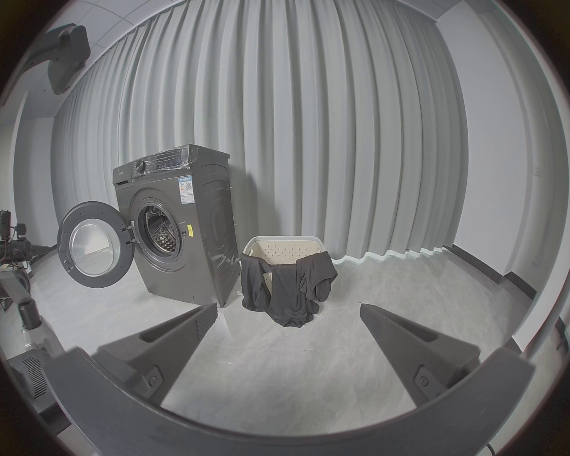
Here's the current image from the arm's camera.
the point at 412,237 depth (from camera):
1.20 m
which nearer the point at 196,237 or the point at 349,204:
The point at 196,237
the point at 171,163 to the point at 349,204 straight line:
1.12 m
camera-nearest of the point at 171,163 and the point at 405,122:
The point at 171,163
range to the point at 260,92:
0.84 m
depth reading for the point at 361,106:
0.87 m
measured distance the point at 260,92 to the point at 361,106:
0.72 m
